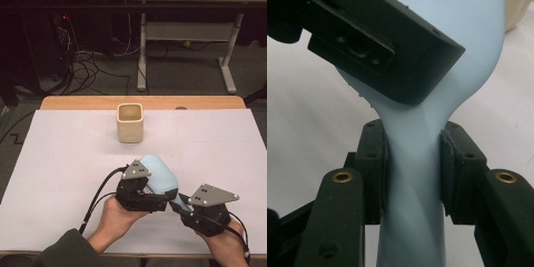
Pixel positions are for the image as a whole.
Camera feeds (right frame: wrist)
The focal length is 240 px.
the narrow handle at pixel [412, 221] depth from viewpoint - 8.6cm
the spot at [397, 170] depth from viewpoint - 9.0cm
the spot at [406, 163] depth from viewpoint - 9.0cm
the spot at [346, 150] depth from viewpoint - 20.6cm
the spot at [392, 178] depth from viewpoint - 9.0cm
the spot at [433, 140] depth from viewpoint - 9.3cm
